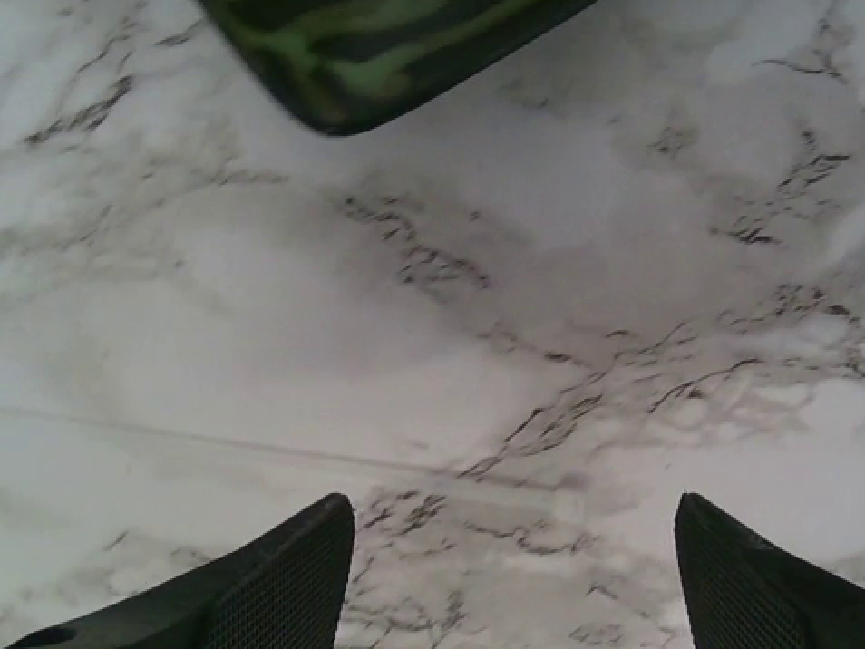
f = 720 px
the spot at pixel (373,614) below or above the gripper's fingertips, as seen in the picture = below
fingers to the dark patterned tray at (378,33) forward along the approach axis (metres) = 0.073
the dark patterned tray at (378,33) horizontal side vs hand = left
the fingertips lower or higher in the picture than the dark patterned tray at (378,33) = lower
